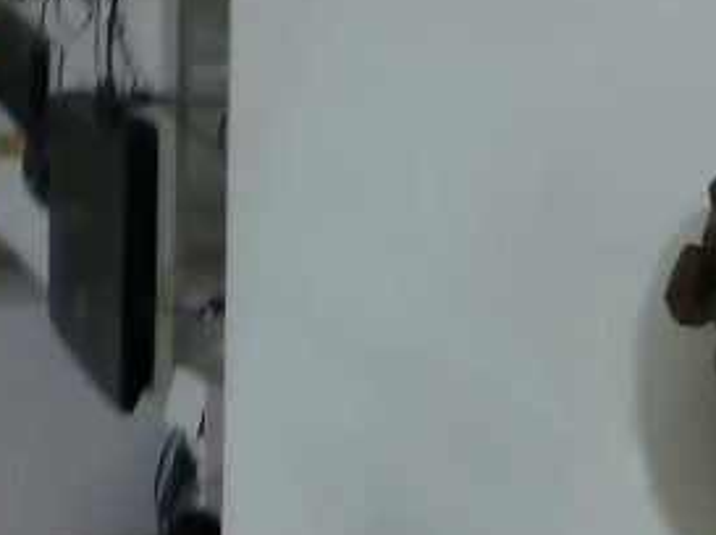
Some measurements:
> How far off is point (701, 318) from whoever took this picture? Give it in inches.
~11.8 inches
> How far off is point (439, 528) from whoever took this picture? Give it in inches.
~25.3 inches
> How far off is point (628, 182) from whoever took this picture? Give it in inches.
~19.5 inches
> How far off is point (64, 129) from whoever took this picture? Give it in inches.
~61.2 inches
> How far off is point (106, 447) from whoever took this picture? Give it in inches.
~120.9 inches
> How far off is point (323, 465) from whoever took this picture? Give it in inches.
~30.3 inches
